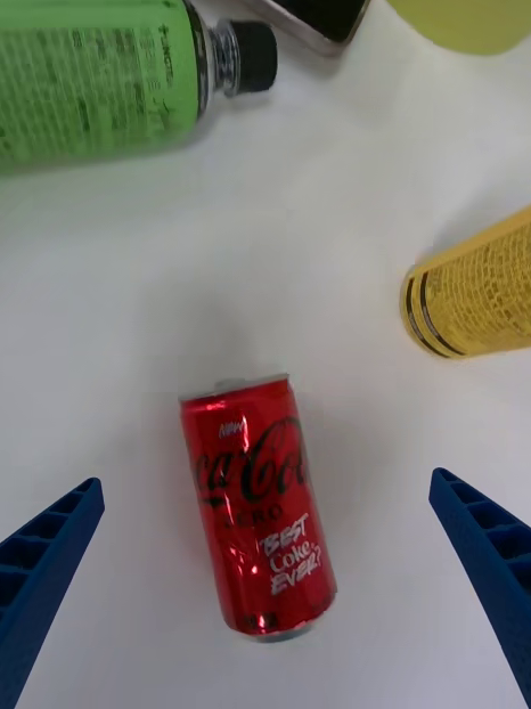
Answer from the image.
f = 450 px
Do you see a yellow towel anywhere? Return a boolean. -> false
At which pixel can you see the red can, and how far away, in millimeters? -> [261, 510], 177 mm
